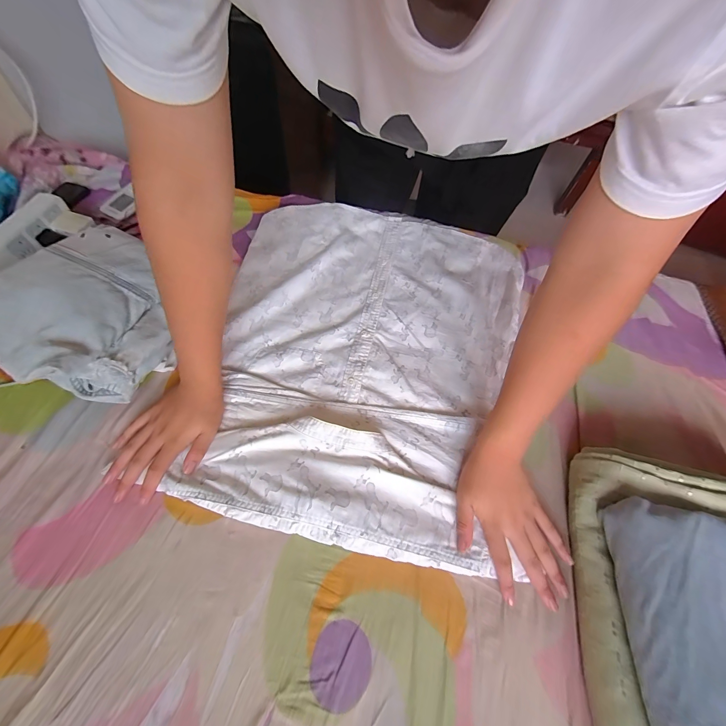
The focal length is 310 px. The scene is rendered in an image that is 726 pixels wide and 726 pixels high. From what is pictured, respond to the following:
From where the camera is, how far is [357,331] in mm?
523

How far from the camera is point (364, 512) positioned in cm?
38.2

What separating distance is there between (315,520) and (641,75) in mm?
464

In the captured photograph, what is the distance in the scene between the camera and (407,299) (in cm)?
56.8

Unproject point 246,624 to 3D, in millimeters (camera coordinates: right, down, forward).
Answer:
(-127, 284, 336)

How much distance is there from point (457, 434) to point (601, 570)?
0.208m

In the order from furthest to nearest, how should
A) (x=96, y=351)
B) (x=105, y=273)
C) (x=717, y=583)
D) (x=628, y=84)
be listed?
(x=105, y=273), (x=96, y=351), (x=717, y=583), (x=628, y=84)

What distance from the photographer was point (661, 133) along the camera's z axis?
19.8 centimetres

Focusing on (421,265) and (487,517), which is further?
(421,265)

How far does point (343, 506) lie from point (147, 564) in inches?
9.30

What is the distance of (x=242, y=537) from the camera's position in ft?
1.240

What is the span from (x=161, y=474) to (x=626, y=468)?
22.73 inches

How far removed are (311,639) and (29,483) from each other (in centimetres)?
40.1

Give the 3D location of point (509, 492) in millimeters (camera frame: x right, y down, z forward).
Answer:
(175, 155, 372)

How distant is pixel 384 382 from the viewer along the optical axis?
0.482m

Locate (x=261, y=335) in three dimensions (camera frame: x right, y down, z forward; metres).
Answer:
(-0.170, -0.046, 0.518)

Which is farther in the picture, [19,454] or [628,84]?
[19,454]

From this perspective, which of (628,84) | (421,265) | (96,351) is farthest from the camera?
(421,265)

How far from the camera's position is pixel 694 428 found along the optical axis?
47.1 cm

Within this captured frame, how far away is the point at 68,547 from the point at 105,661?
12.9cm

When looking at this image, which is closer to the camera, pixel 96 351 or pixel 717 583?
pixel 717 583

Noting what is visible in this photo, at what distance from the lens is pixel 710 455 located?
44.6cm

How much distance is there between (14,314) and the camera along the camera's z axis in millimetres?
398
